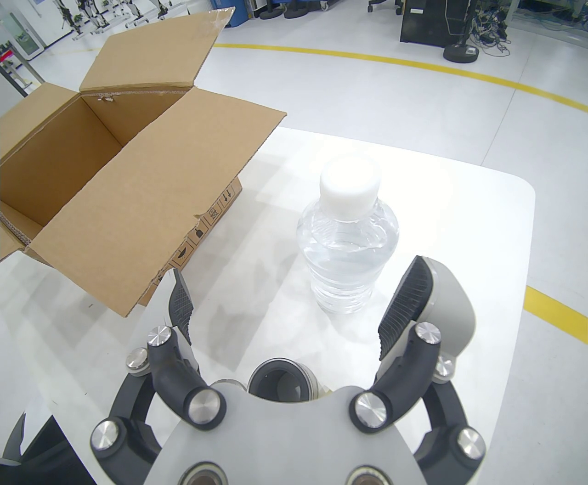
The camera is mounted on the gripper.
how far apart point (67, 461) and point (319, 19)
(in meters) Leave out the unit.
3.992
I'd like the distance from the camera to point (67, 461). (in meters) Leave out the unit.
0.435
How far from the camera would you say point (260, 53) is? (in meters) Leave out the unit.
2.280
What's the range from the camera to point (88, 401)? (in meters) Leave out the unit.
0.256
